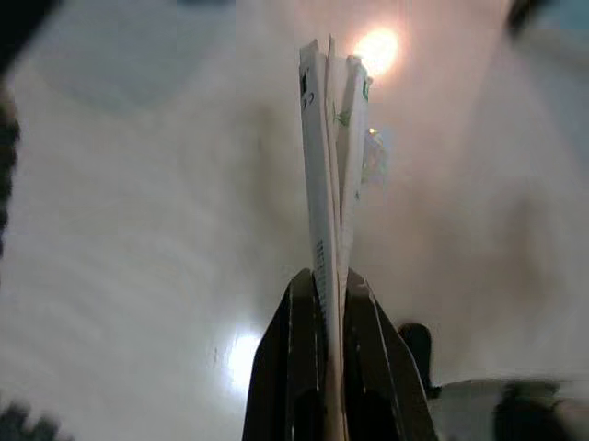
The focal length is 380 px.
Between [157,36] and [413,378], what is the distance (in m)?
0.963

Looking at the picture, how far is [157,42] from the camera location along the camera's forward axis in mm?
851

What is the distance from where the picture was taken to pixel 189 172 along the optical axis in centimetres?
71.1

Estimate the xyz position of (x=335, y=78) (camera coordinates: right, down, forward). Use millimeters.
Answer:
(12, -46, 123)

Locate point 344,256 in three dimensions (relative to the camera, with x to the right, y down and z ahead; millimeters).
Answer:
(11, 9, 88)

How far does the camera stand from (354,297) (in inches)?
3.25

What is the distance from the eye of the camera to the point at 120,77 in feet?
2.726

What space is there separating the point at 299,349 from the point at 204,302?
59.4 centimetres

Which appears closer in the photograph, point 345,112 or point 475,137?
point 345,112

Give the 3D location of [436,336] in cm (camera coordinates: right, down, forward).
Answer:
(27.8, 23.8, 75.0)

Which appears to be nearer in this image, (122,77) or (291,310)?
(291,310)

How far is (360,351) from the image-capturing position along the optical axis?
7.1cm

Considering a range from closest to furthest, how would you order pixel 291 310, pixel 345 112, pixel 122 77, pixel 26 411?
1. pixel 291 310
2. pixel 345 112
3. pixel 26 411
4. pixel 122 77

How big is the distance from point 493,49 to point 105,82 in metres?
0.898

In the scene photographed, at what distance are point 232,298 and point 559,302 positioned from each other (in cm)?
71.0

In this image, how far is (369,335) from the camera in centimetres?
7.4

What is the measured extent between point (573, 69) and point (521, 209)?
1.247 feet

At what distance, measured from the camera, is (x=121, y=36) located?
0.852m

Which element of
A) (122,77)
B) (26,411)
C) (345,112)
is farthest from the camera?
(122,77)

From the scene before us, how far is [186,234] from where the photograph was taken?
2.151 feet

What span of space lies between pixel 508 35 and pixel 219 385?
3.252 feet

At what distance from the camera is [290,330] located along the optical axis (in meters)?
0.076

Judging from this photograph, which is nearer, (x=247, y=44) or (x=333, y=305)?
(x=333, y=305)
